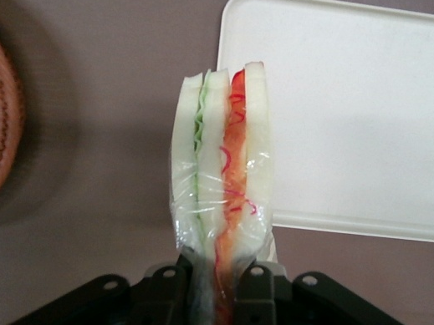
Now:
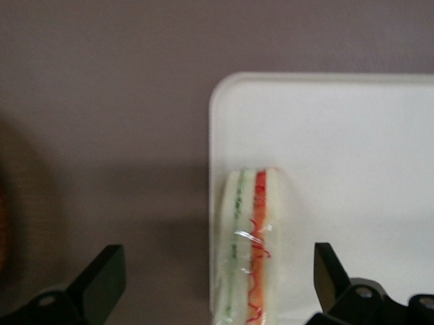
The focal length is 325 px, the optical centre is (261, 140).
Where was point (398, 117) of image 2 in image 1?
[380, 45]
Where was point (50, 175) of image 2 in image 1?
[66, 64]
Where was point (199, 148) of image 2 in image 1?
[207, 54]
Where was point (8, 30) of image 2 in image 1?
out of view
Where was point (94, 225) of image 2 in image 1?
[106, 115]
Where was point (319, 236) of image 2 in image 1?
[303, 140]
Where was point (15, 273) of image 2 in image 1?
[30, 152]
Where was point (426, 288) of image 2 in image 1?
[381, 189]
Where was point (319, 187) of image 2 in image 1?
[307, 98]
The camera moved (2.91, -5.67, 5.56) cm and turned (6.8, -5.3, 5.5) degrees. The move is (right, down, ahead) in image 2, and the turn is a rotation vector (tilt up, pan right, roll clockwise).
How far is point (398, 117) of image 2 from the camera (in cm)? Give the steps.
Same point in image 1: (380, 45)
Lens distortion: small
With the camera's turn undone = (380, 45) rotated by (-6.8, 5.3, -5.5) degrees = (403, 71)
Shift in y = 71 - 117 = -46 px
Pixels from centre = 71 - 140 = -69 px
Depth = (focal length · move down - pixels from centre · move ahead) / shift = (325 · (-5.67) - (-69) · 5.56) / (-46) = (-1842.75 - (-383.64)) / (-46) = -1459.11 / (-46) = 31.7 cm
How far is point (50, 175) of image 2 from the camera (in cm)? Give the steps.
Same point in image 1: (66, 64)
Lens distortion: small
With the camera's turn undone = (66, 64) rotated by (-6.8, 5.3, -5.5) degrees = (104, 123)
Shift in x = 104 - 50 = 54 px
Pixels from centre = 104 - 261 = -157 px
Depth = (focal length · move right - pixels from centre · move ahead) / shift = (325 · 2.91 - (-157) · 5.56) / 54 = (945.75 - (-872.92)) / 54 = 1818.67 / 54 = 33.7 cm
